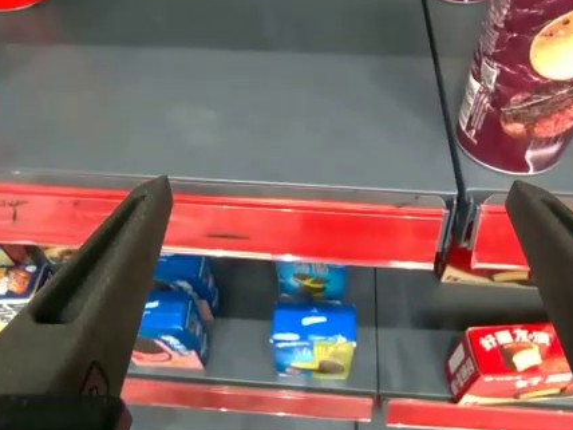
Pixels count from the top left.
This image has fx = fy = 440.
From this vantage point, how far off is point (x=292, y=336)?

approximately 19.3 inches

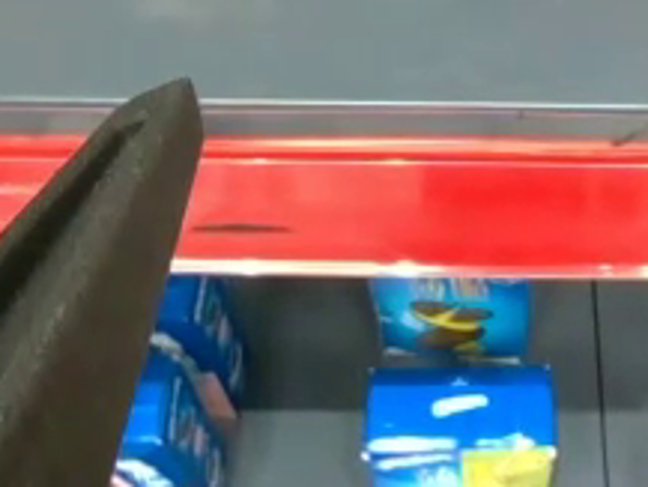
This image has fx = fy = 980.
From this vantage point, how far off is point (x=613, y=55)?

approximately 9.7 inches

